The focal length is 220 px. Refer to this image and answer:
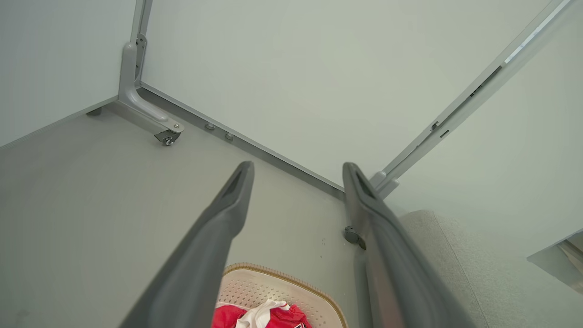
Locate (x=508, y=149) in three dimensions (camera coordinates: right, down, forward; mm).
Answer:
(782, -29, 775)

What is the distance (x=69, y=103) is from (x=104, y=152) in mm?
154

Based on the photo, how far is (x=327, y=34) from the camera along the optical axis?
2.101 ft

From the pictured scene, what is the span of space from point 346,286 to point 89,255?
67.7cm

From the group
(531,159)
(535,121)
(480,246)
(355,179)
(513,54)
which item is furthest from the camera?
(531,159)

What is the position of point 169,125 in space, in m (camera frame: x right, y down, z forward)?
(-0.393, -0.104, 0.711)

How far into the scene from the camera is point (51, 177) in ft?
1.638

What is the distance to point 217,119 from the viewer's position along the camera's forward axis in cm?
82.9

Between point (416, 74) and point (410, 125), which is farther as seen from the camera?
point (410, 125)

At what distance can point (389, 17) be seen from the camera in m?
0.600

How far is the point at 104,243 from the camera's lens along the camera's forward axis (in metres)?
0.469

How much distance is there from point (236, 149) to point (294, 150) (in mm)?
235

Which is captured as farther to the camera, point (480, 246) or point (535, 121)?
point (535, 121)

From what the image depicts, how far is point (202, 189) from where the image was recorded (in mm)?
689

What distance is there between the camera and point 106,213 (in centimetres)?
51.0

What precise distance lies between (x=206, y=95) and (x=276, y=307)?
67.6 centimetres

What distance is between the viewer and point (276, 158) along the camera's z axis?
98.8 centimetres

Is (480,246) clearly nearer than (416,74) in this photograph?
Yes

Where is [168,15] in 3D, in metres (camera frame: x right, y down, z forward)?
(-0.367, -0.423, 0.647)

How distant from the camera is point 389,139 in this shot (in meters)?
0.808

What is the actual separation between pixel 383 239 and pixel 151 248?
0.593m

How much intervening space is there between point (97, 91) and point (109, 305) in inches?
20.69

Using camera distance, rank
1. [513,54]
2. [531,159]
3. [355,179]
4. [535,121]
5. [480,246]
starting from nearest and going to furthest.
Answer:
[355,179] < [480,246] < [513,54] < [535,121] < [531,159]
